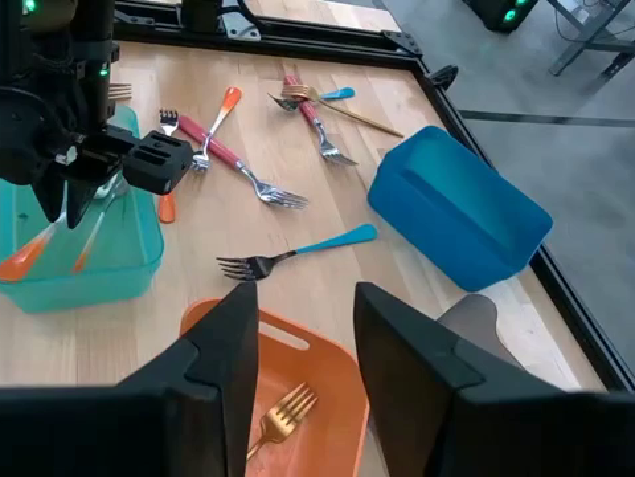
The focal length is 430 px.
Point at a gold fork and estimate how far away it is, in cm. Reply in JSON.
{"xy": [286, 414], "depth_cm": 34.9}
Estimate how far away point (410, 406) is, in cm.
7.6
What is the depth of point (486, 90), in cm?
264.0
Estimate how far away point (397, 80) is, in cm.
70.8
